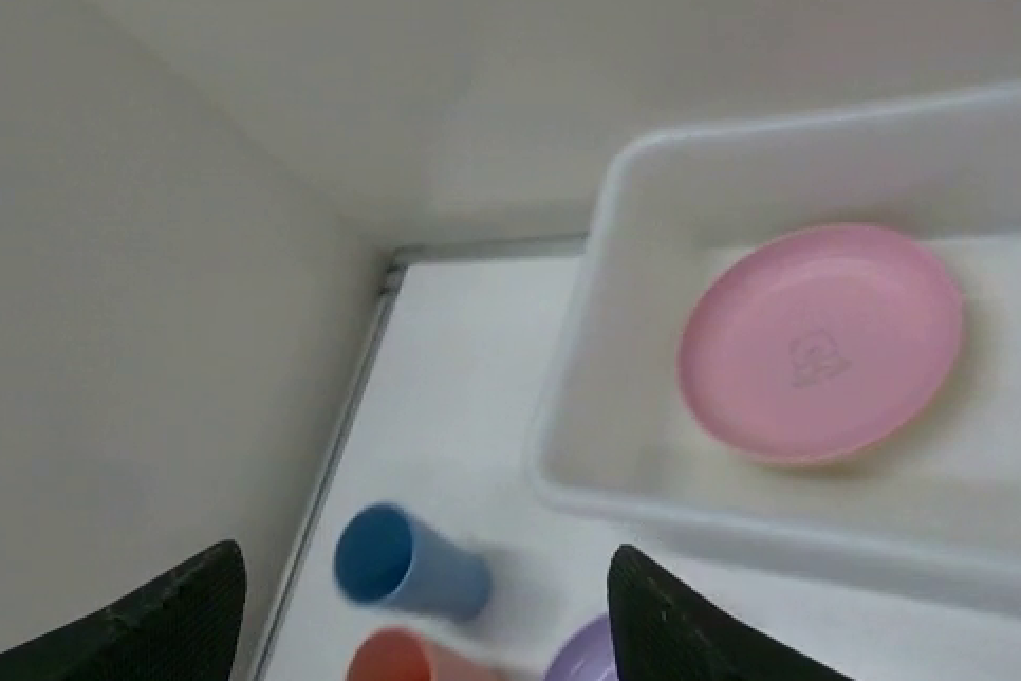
### I need the length of the blue cup. Use m.
0.137

### How wide must the gripper open to fit around the blue cup in m?
0.074

### Give the depth of the pink plate relative to the camera. Use m.
0.628

